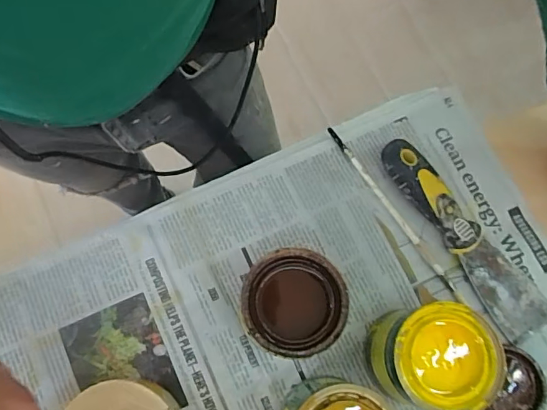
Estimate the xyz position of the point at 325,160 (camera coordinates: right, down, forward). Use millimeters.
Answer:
(46, -40, 423)

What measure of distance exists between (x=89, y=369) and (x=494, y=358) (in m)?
0.292

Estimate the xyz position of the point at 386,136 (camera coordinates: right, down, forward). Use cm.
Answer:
(10.1, -6.1, 43.1)

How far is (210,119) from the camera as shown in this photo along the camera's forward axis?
57.1cm

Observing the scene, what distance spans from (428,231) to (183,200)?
21.0cm

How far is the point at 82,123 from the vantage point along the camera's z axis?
0.387 meters

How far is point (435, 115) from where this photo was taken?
1.455 feet

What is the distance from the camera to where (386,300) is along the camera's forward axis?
1.267ft

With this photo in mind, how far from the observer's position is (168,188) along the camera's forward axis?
4.019ft

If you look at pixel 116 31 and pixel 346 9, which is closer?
pixel 116 31

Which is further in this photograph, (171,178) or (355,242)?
(171,178)

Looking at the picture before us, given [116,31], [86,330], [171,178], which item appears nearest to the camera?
[116,31]

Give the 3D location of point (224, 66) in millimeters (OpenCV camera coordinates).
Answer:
(-56, -159, 549)

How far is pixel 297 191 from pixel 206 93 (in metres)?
0.207

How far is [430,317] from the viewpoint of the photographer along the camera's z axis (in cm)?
31.7

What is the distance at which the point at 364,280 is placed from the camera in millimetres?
391

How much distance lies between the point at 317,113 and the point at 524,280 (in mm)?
1053

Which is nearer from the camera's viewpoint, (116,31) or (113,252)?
(116,31)

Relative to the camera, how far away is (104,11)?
10.10 inches

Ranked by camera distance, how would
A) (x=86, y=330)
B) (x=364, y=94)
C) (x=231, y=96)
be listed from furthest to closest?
(x=364, y=94) → (x=231, y=96) → (x=86, y=330)

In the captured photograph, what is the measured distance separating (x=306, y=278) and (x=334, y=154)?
0.143 meters

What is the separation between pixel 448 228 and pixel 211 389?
9.10 inches

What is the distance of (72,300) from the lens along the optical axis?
0.370 m
